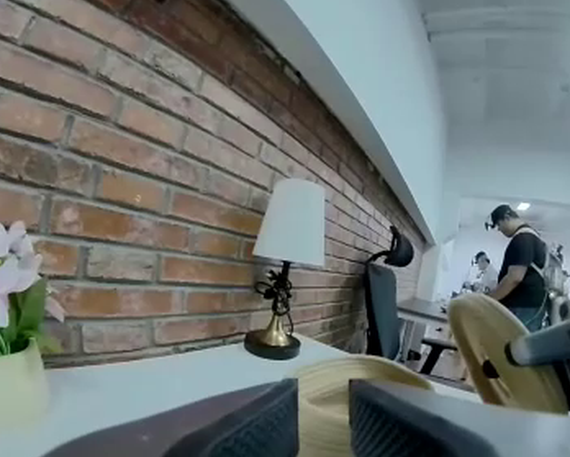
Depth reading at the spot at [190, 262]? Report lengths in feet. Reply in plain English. From where the picture was taken, the spot at [190, 262] is about 1.5 feet away.
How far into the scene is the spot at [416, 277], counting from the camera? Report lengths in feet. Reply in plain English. The distance from the camera to the spot at [416, 277] comes out to 8.3 feet.
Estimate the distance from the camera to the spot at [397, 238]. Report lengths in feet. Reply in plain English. From the viewpoint of this photo, the spot at [397, 238] is 3.3 feet away.
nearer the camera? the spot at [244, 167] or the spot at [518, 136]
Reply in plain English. Of the spot at [244, 167] and the spot at [518, 136], the camera is closer to the spot at [244, 167].
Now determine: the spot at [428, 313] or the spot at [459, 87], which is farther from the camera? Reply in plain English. Between the spot at [428, 313] and the spot at [459, 87], the greater distance from the camera belongs to the spot at [459, 87].
